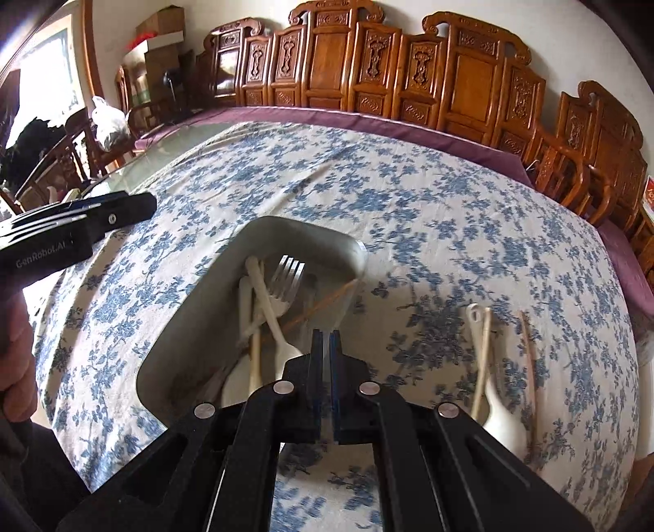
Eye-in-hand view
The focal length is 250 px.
whats closer to the camera the brown chopstick near x=527, y=348 or the white spoon near x=497, y=413
=> the white spoon
Estimate, in the real 3D scene, the distance from the white spoon near x=497, y=413 to the metal fork near x=288, y=278. Report lengths in inches.
=> 8.7 in
camera to the surface at x=236, y=392 longer than camera to the pale oblong tray near x=356, y=250? (yes/no)
=> no
Depth to the metal fork near x=288, y=278, please. Report lengths in inches.
=> 8.9 in
